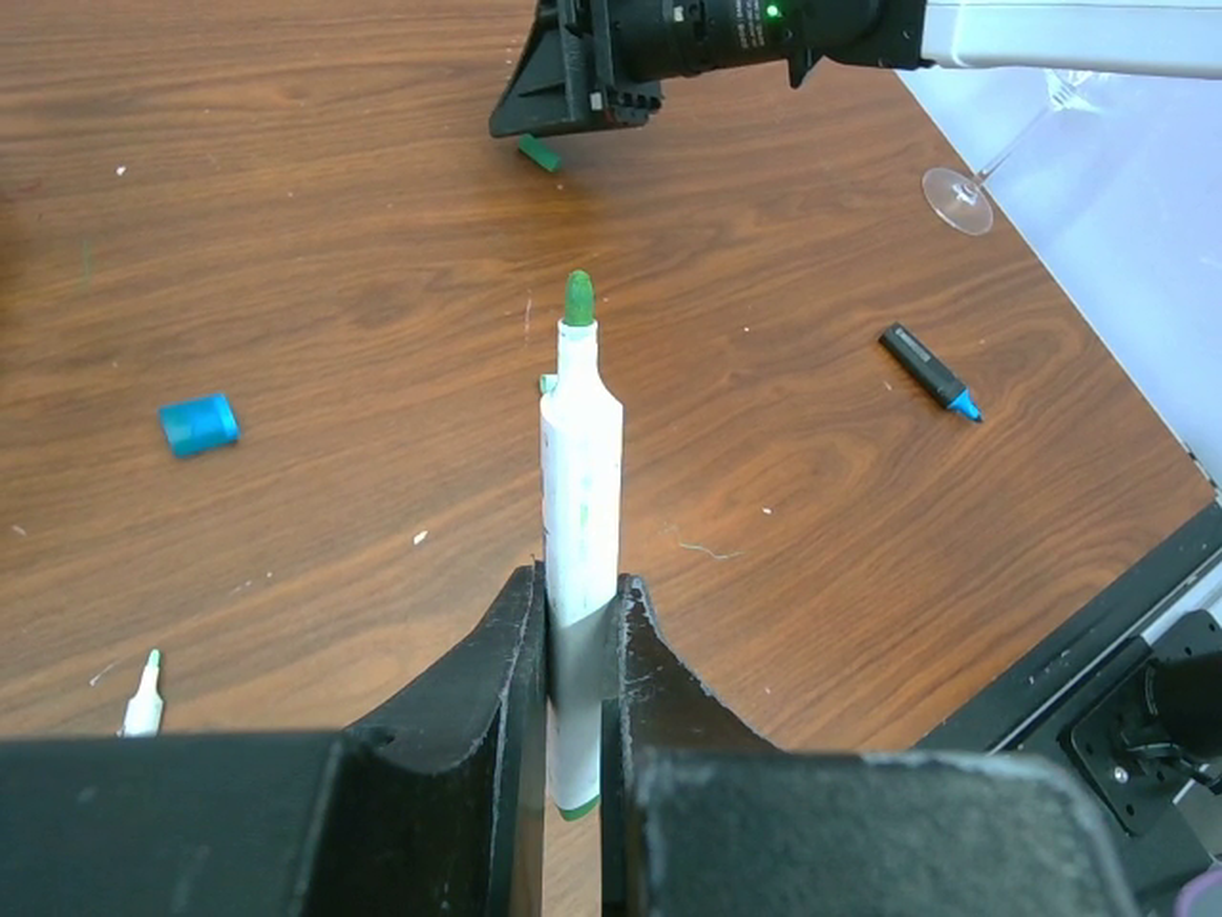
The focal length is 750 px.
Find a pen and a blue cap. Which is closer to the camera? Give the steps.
Pen: at (898, 339), depth: about 56.5 cm
Blue cap: at (197, 425), depth: about 35.6 cm
Depths: 35.6 < 56.5
Closer: blue cap
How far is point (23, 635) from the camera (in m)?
0.31
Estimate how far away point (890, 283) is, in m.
0.61
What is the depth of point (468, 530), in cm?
39.7
